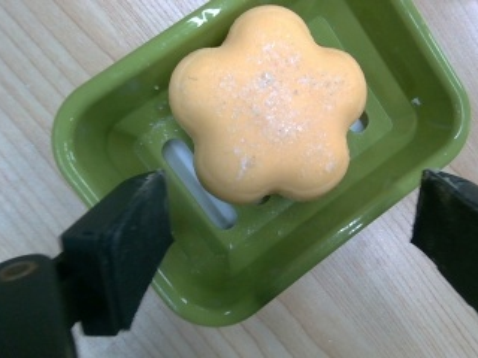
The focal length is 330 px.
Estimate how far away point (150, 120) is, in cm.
12.1
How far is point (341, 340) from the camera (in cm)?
14.8
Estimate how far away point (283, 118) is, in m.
0.079
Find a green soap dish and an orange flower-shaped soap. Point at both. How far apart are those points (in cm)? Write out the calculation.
Green soap dish: pixel (76, 127), depth ≈ 9.6 cm
Orange flower-shaped soap: pixel (269, 102), depth ≈ 7.9 cm
Difference across the image ≈ 5.7 cm
Depth difference = 9.6 − 7.9 = 1.7 cm
Straight-line distance = √(difference across the image² + depth difference²) = √(5.7² + 1.7²) = 5.9 cm
